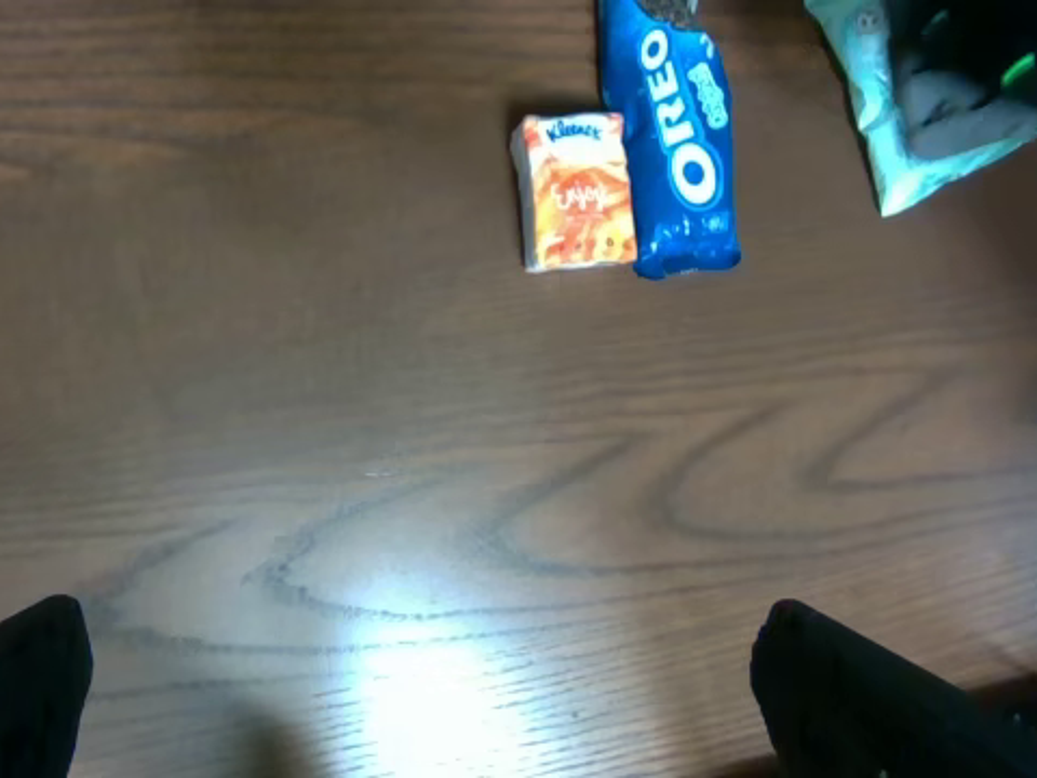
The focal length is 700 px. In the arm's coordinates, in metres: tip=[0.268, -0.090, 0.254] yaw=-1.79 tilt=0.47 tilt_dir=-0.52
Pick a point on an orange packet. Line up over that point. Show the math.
Orange packet: at (569, 148)
Where the gripper would land: (336, 449)
Offset right in the picture ~ 0.108 m
Offset up in the picture ~ 0.148 m
Picture right, in the arm's axes = (cos(yaw), sin(yaw)) = (cos(-1.79), sin(-1.79)) = (-0.217, -0.976)
Picture up, in the arm's axes = (-sin(yaw), cos(yaw)) = (0.976, -0.217)
Move = offset right * picture right + offset up * picture up = 0.108 * (-0.217, -0.976) + 0.148 * (0.976, -0.217) = (0.121, -0.138) m
Goal = tip + move = (0.268, -0.090) + (0.121, -0.138) = (0.389, -0.228) m
Length of the move = sqrt(0.121**2 + (-0.138)**2) = 0.184 m
Lined up to begin with (within 0.02 m)? 0.184 >= 0.02, so no
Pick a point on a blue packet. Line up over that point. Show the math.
Blue packet: at (664, 78)
Where the gripper would land: (336, 449)
Offset right in the picture ~ 0.156 m
Offset up in the picture ~ 0.184 m
Picture right, in the arm's axes = (cos(yaw), sin(yaw)) = (cos(-1.79), sin(-1.79)) = (-0.217, -0.976)
Picture up, in the arm's axes = (-sin(yaw), cos(yaw)) = (0.976, -0.217)
Move = offset right * picture right + offset up * picture up = 0.156 * (-0.217, -0.976) + 0.184 * (0.976, -0.217) = (0.146, -0.192) m
Goal = tip + move = (0.268, -0.090) + (0.146, -0.192) = (0.414, -0.282) m
Length of the move = sqrt(0.146**2 + (-0.192)**2) = 0.241 m
Lined up to begin with (within 0.02 m)? 0.241 >= 0.02, so no
